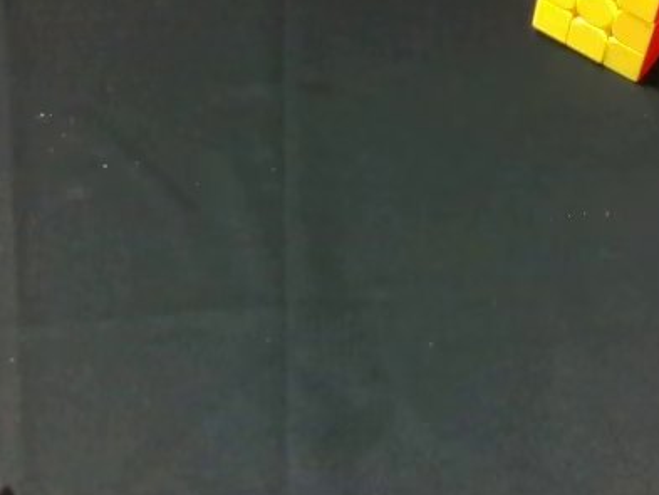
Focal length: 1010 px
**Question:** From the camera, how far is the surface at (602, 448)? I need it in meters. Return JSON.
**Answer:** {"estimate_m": 0.357}

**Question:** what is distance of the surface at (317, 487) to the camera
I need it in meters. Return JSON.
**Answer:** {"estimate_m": 0.356}

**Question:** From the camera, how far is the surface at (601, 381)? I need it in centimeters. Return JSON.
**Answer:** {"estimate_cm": 37.1}

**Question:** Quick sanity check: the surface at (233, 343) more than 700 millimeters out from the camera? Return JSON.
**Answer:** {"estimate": false}

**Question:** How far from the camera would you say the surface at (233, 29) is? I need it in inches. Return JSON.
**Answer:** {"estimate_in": 18.7}

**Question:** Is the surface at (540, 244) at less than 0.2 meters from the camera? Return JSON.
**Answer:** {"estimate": false}

